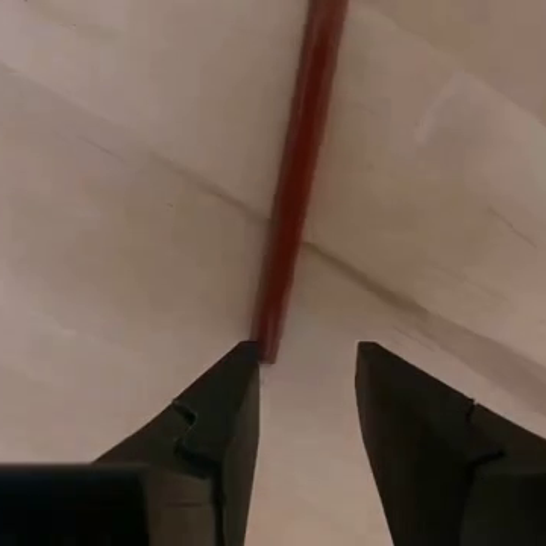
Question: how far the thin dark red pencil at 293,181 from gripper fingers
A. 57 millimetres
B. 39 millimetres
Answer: B.

